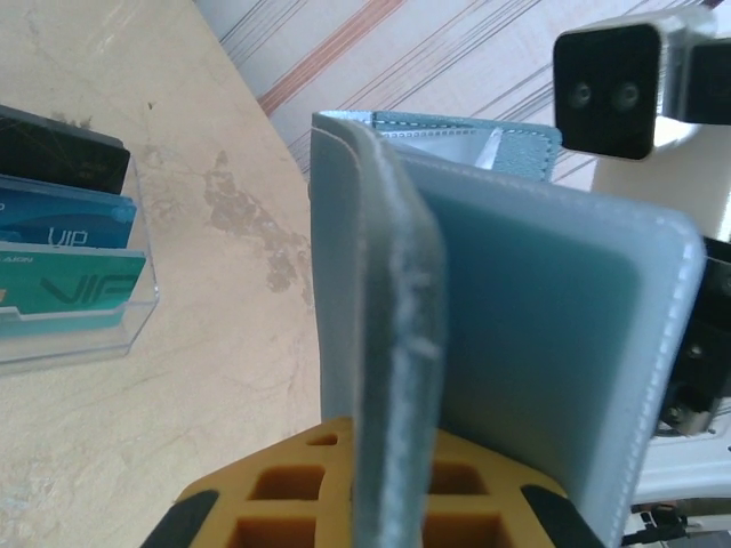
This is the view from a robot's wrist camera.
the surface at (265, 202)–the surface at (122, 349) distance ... 270 mm
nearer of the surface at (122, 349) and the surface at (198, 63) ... the surface at (122, 349)
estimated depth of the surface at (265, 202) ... 524 mm
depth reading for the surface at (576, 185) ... 600 mm
